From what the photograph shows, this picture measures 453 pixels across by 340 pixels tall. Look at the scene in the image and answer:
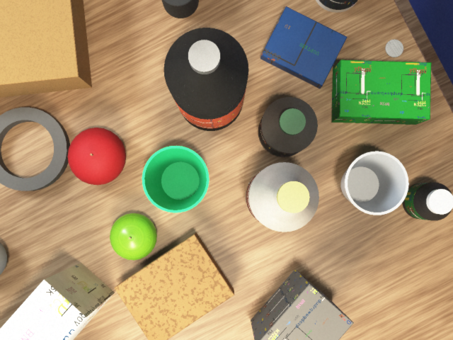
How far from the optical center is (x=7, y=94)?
39.74 inches

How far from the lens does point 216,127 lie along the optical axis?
0.986m

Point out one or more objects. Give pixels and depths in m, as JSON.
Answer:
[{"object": "cup", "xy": [375, 183], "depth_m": 1.020}, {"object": "box", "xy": [303, 47], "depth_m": 1.002}]

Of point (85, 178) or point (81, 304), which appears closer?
point (81, 304)

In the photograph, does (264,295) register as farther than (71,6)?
Yes

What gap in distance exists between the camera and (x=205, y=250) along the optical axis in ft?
3.188

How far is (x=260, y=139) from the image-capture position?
3.300 ft

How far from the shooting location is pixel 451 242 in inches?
40.22

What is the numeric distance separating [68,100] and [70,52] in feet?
0.358

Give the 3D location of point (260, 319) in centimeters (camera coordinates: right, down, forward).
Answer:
(4.2, 18.5, 95.0)

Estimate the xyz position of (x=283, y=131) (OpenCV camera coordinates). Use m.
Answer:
(0.066, -0.045, 0.890)

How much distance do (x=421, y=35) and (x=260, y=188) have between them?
115.5cm

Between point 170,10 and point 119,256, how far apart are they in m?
0.325

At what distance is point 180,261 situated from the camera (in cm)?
96.0

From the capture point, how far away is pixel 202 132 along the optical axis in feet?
3.368

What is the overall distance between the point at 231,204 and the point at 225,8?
26.2 centimetres

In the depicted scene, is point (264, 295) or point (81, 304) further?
point (264, 295)

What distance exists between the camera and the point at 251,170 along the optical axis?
102.5 cm
